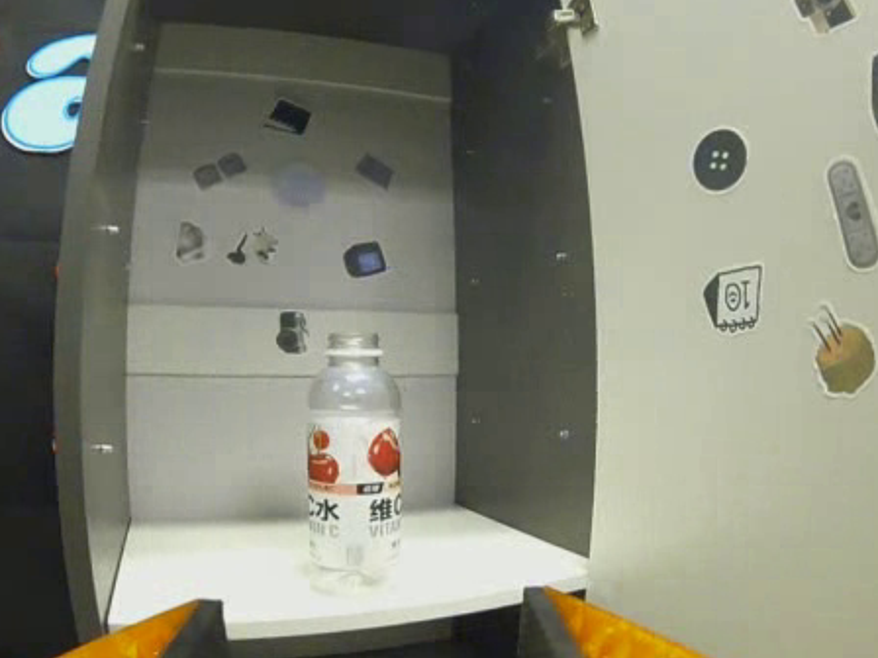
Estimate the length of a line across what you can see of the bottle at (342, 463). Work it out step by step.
Actual size ≈ 6.3 cm
Edges: (306, 463), (404, 463)
Apparent size = 404 − 306 = 98 px
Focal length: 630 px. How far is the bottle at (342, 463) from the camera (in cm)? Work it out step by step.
Depth = focal length × actual size / apparent size = 630 × 6.3 / 98 = 40.5 cm
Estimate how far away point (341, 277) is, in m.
0.671
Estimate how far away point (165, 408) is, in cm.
59.6
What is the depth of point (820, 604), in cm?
22.9
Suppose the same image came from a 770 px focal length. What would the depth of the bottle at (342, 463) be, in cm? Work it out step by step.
Depth = focal length × actual size / apparent size = 770 × 6.3 / 98 = 49.5 cm
